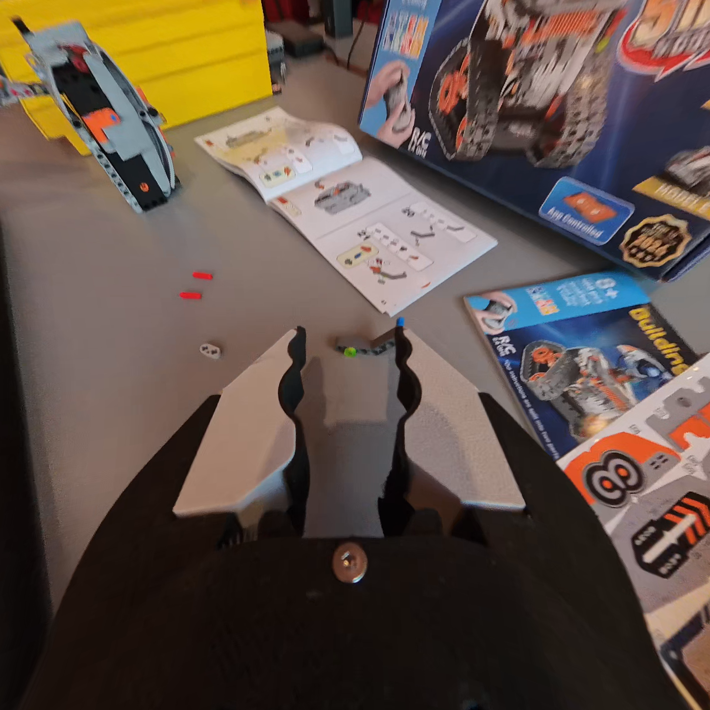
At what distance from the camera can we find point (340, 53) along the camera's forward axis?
0.522m

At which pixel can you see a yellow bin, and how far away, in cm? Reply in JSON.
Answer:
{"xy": [173, 50], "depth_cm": 34.1}

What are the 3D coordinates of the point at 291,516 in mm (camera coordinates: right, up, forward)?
(-33, -83, 154)

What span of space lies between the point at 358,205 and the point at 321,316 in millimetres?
131

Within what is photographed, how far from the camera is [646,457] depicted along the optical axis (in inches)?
6.32

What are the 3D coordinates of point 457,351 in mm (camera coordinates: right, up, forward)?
(70, 2, 203)

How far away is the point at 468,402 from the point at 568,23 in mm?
268

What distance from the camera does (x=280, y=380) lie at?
0.323 ft

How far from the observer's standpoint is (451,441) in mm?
77

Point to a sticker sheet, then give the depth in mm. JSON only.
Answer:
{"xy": [653, 480], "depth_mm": 155}

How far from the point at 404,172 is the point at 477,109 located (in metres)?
0.092

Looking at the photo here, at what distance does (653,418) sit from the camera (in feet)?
0.562

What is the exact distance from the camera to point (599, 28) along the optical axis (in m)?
0.181

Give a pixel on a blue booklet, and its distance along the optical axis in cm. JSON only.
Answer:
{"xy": [576, 345], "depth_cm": 19.8}

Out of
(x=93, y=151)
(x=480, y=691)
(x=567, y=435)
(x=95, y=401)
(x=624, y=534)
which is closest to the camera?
(x=480, y=691)

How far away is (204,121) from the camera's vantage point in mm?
404

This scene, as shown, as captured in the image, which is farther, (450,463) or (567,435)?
(567,435)

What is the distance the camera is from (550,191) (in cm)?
22.3

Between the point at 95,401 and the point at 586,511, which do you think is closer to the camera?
the point at 586,511

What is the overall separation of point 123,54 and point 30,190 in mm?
180
